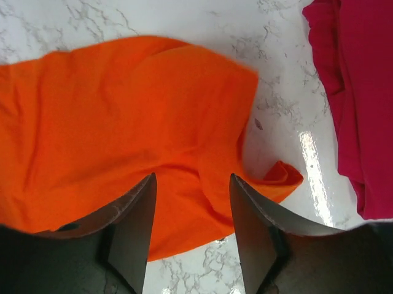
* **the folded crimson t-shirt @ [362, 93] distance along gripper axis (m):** 0.08
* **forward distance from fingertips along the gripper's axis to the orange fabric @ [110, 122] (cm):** 15
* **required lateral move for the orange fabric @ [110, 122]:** left
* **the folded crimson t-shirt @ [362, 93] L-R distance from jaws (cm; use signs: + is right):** 14
